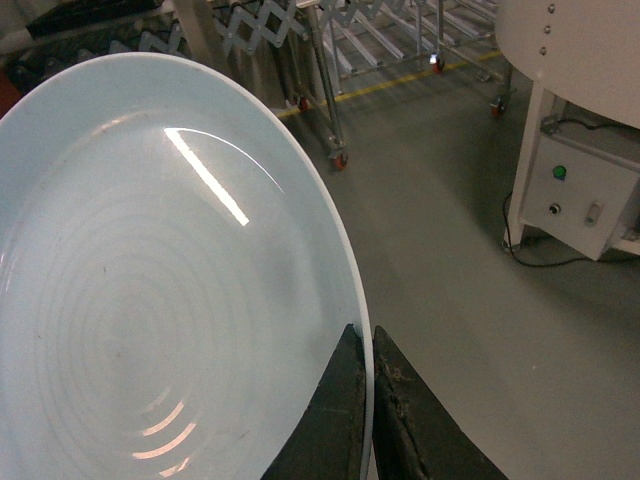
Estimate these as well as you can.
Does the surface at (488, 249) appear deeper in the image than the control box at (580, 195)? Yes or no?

yes

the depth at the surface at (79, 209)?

14.5 cm

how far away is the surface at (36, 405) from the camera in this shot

14.0 cm

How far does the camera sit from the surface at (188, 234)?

13.1 cm

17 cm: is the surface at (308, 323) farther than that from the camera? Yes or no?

no

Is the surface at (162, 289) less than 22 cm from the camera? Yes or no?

yes

